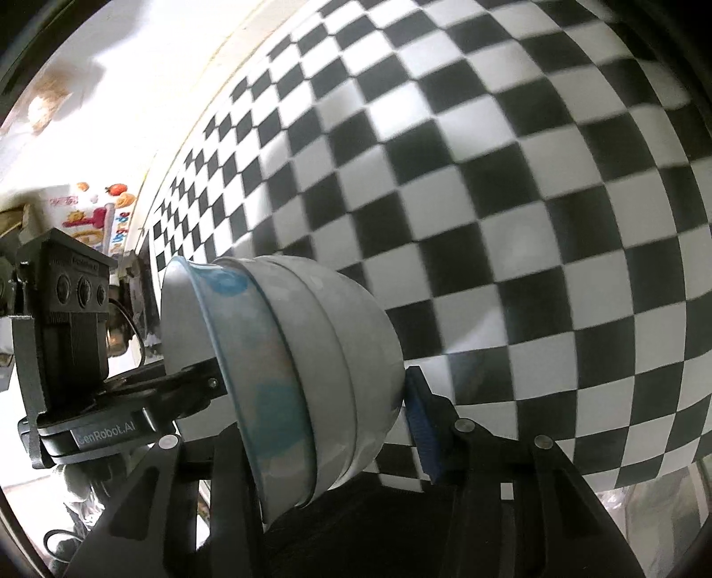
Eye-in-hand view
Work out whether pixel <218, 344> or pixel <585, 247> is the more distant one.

pixel <585, 247>

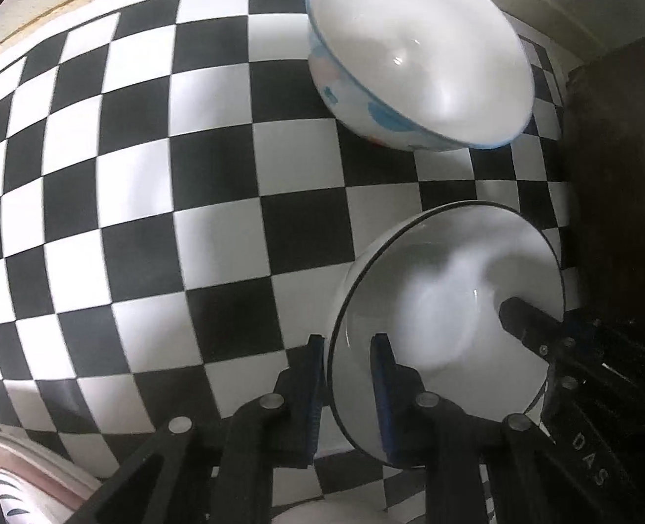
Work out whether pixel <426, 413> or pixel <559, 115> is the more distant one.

pixel <559, 115>

